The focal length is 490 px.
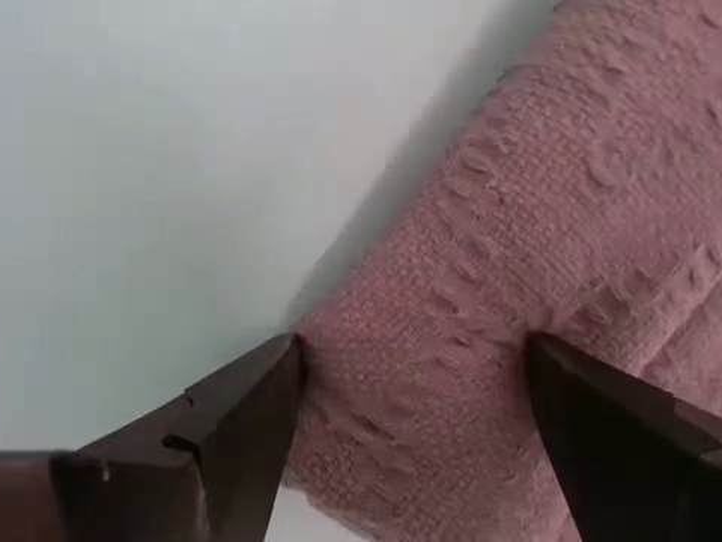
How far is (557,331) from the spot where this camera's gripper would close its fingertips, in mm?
34

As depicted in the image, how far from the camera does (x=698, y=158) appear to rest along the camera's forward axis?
11.4 cm

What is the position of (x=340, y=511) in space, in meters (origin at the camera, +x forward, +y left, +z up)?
(0.107, 0.005, -0.053)

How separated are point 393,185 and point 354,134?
0.052ft

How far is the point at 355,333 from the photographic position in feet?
0.345

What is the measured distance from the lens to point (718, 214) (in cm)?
11.7

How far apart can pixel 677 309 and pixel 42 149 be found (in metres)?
0.147

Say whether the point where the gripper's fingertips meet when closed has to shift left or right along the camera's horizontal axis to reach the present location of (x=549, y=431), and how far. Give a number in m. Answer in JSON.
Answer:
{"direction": "right", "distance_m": 0.026}

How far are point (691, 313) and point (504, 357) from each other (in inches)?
2.05

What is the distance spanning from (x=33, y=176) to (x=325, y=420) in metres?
0.081

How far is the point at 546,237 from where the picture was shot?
0.106 metres

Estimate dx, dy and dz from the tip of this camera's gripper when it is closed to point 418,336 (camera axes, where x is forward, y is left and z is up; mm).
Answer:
(-4, -2, 5)

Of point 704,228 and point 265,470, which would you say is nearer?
point 265,470

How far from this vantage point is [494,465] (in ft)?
0.363

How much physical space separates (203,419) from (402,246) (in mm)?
57

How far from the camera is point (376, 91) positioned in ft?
0.396

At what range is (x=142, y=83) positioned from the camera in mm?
105

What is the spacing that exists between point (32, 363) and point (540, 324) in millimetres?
111

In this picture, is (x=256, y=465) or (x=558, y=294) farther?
(x=558, y=294)

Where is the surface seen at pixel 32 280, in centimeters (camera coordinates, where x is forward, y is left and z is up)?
(10.3, 7.0, -0.2)

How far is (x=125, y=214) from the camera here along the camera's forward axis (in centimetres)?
10.7

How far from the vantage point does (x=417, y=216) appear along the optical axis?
0.108 m

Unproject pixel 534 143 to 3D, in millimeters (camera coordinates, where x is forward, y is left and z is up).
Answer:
(106, -38, 28)

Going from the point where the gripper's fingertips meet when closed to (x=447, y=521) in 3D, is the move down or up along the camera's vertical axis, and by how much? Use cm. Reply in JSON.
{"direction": "down", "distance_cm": 3.8}
